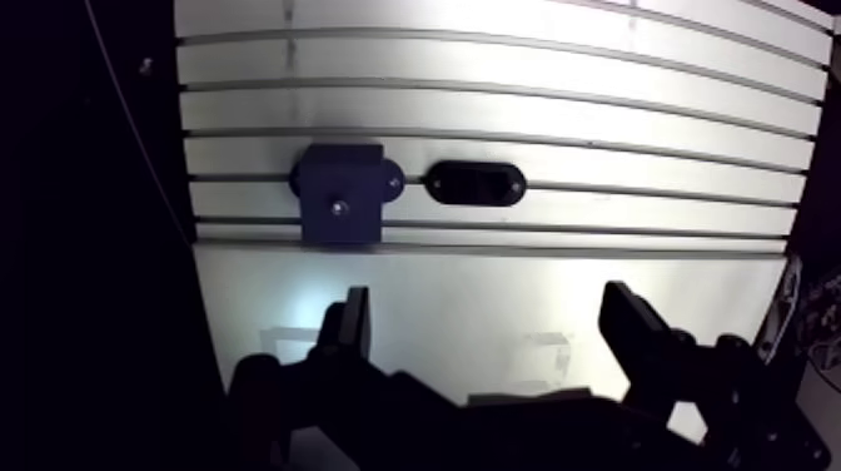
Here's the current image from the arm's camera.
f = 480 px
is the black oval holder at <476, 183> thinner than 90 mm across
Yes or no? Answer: yes
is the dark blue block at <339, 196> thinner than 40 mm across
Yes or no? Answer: no
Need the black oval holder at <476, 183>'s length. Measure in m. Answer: 0.110
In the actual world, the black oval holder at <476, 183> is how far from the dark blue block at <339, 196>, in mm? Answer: 142
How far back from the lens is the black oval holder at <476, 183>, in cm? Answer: 48.1
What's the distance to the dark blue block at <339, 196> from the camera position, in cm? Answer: 42.8
